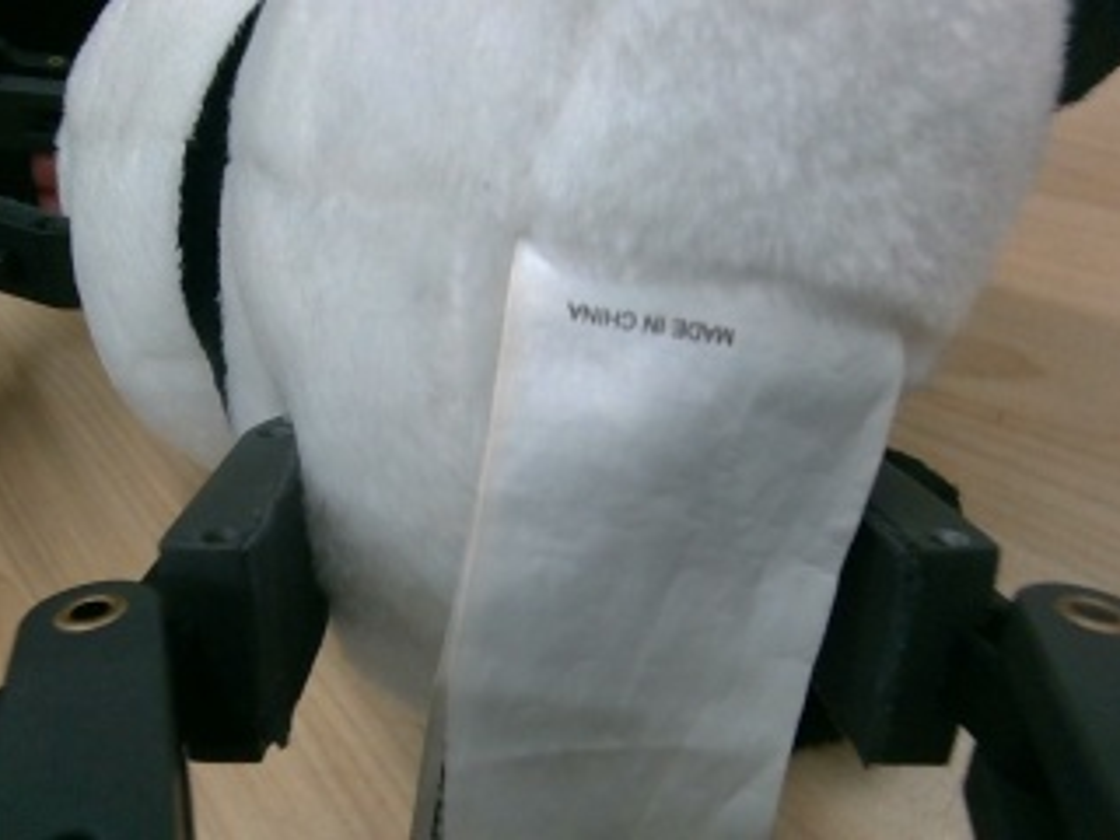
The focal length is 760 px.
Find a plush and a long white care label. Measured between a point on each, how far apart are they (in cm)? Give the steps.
Plush: at (435, 208), depth: about 8.1 cm
Long white care label: at (698, 393), depth: about 6.1 cm
Gap in the image plane: about 3.0 cm
Depth gap = 8.1 - 6.1 = 2.0 cm
Distance = sqrt(gap in the image plane^2 + depth gap^2) = sqrt(3.0^2 + 2.0^2) = 3.6 cm
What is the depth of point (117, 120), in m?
0.130
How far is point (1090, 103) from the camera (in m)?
0.201
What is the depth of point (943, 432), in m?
0.165
